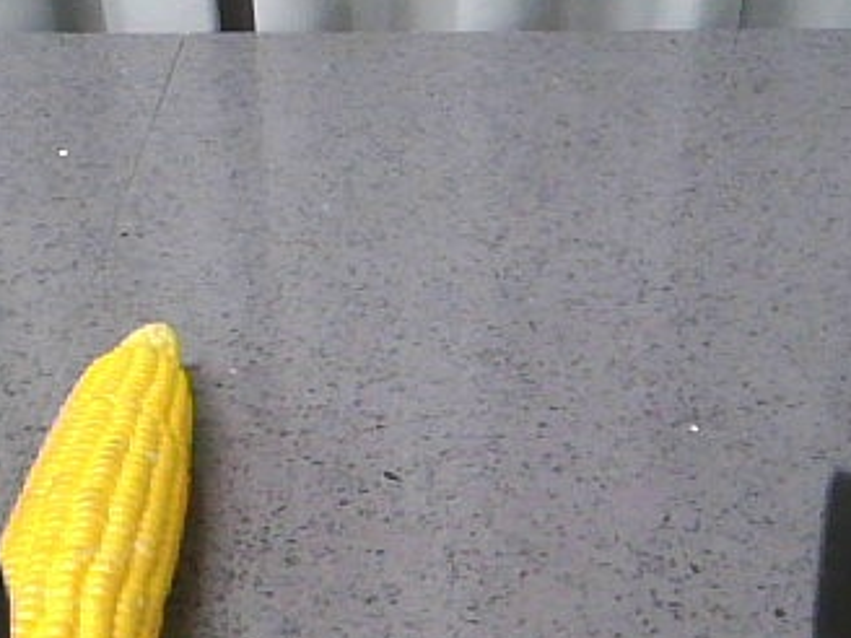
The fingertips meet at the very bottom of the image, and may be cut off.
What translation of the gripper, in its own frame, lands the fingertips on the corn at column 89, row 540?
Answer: 85 mm left; 112 mm down; 190 mm forward
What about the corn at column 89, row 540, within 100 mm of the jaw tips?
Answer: no
